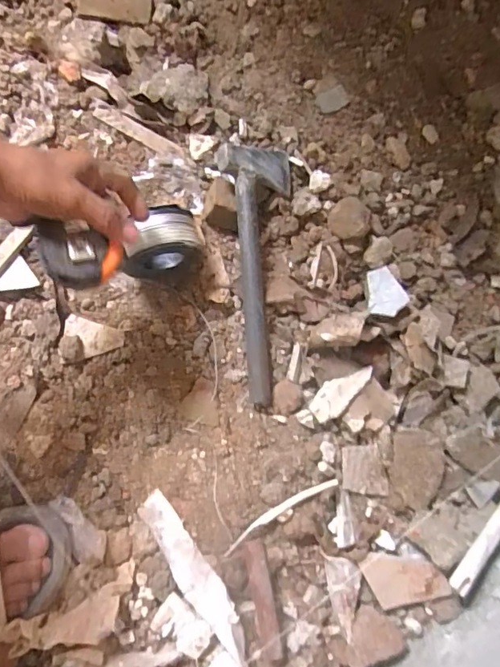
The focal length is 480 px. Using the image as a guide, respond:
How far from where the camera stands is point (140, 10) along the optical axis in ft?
1.87

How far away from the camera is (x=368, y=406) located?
525 millimetres

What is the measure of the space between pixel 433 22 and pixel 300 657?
0.74 meters

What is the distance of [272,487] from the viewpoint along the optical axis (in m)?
0.49

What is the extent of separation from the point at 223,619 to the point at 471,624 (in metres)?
0.24

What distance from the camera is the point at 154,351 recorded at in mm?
504

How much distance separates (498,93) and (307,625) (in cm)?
64.2

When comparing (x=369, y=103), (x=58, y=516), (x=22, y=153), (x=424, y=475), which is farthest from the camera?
(x=369, y=103)

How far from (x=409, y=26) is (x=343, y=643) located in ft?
2.33

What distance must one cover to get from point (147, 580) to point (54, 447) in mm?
162

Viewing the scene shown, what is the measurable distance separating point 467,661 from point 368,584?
0.10 m

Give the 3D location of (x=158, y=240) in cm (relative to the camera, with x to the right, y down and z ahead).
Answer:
(-9.0, -9.1, 45.5)

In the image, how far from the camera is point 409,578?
50.5cm

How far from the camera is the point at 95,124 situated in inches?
21.65

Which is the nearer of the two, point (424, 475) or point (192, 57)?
point (424, 475)

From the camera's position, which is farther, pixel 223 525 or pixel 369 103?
pixel 369 103

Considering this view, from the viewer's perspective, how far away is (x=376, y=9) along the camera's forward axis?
1.982ft

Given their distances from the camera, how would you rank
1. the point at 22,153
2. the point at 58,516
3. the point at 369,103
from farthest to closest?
the point at 369,103, the point at 58,516, the point at 22,153

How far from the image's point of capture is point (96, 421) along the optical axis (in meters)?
0.48

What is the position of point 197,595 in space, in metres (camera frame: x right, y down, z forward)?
(-0.052, 0.251, 0.461)

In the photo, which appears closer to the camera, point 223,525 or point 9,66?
point 223,525

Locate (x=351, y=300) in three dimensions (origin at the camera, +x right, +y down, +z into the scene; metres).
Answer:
(0.113, -0.039, 0.560)

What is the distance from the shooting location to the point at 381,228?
564 millimetres
